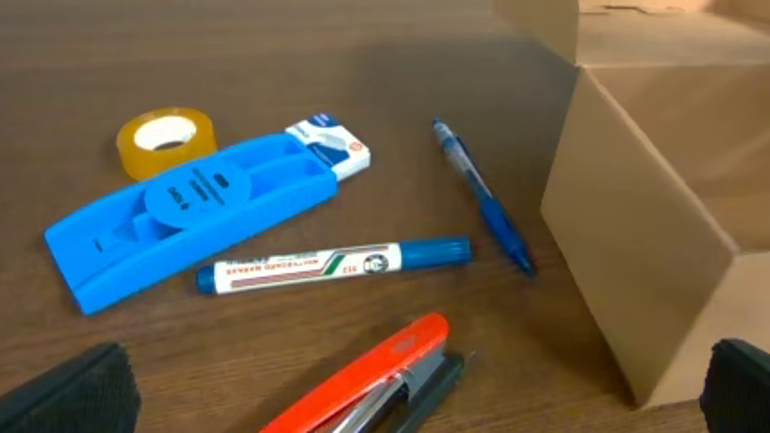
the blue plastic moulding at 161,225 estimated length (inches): 6.8
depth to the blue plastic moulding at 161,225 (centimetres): 29.1
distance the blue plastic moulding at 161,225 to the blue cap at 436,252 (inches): 5.5
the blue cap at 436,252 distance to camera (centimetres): 31.0
